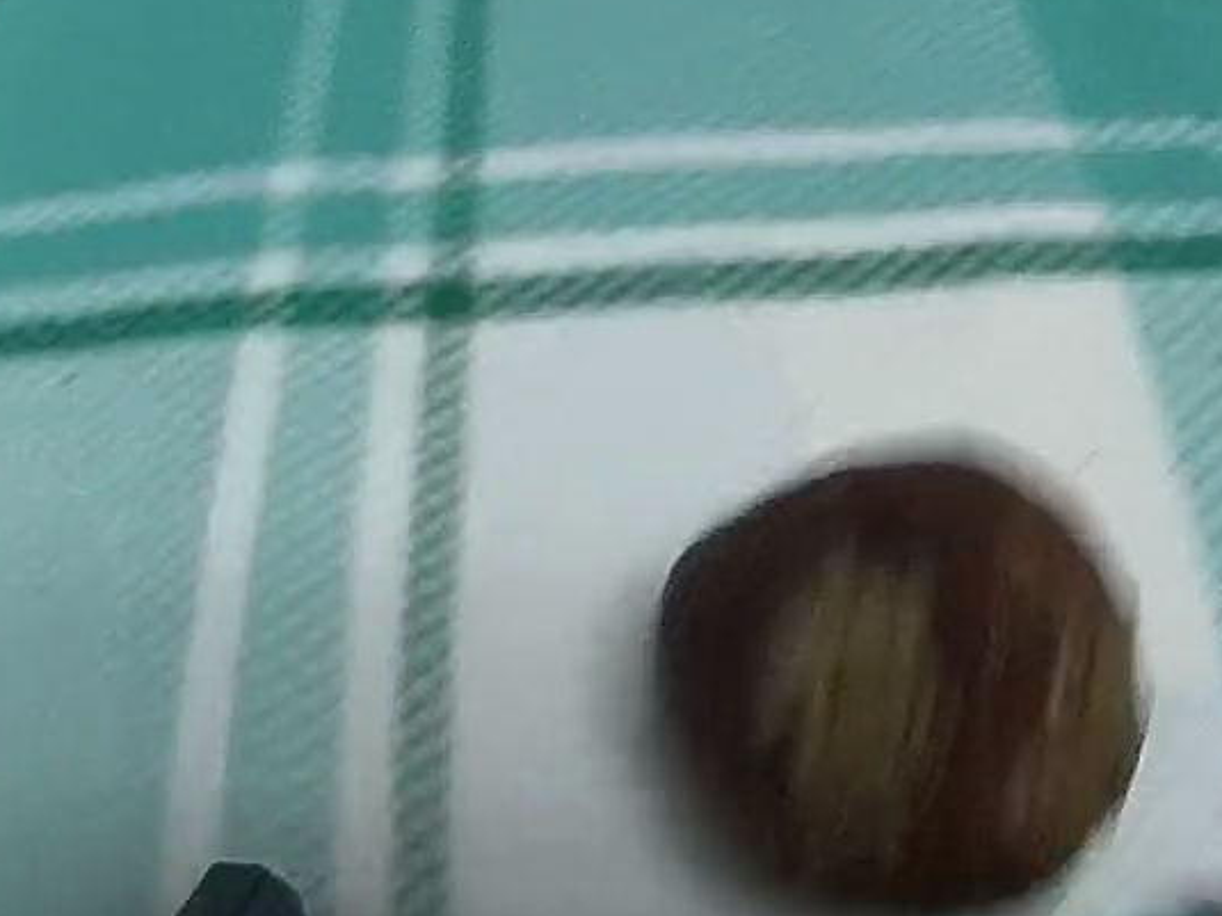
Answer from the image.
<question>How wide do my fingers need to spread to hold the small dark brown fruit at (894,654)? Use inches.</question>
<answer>Roughly 1.5 in.</answer>
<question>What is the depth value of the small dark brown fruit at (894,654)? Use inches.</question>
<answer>Roughly 4.4 in.</answer>
